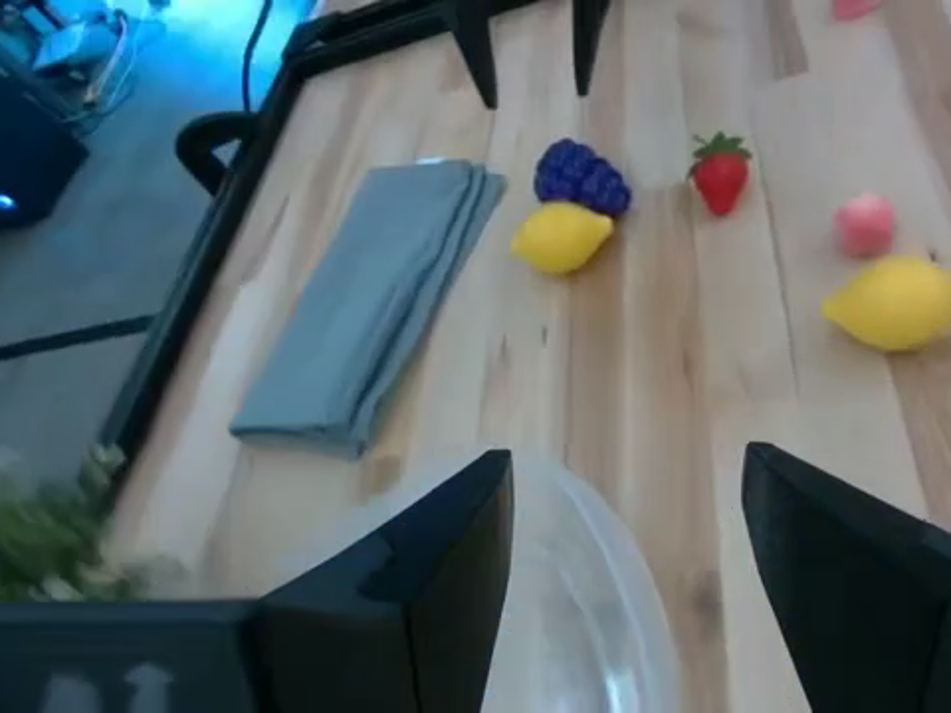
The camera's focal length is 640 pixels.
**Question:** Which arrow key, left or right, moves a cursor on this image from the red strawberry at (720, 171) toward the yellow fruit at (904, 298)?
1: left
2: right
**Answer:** 2

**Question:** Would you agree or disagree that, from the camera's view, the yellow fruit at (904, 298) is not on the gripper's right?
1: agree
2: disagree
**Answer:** 2

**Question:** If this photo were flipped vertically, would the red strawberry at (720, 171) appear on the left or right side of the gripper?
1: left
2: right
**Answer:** 2

